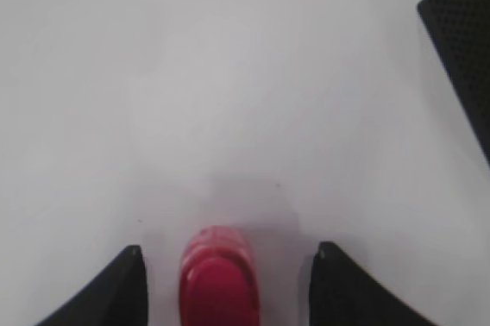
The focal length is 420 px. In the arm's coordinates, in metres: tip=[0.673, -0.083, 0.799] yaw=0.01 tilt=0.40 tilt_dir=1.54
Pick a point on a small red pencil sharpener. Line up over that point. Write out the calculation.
Small red pencil sharpener: at (218, 287)
Where the gripper would land: (227, 256)
Error right in the picture ≈ -0.003 m
Error up in the picture ≈ -0.003 m
Picture right, in the arm's axes = (cos(yaw), sin(yaw)) = (cos(0.01), sin(0.01)) = (1.000, 0.010)
Picture up, in the arm's axes = (-sin(yaw), cos(yaw)) = (-0.010, 1.000)
Move = error right × picture right + error up × picture up = -0.003 × (1.000, 0.010) + (-0.003) × (-0.010, 1.000) = (-0.003, -0.003) m
Target = tip + move = (0.673, -0.083) + (-0.003, -0.003) = (0.670, -0.086) m
Distance to move = √((-0.003)² + (-0.003)²) = 0.004 m
Lined up already (within 0.02 m)? 0.004 < 0.02, so yes
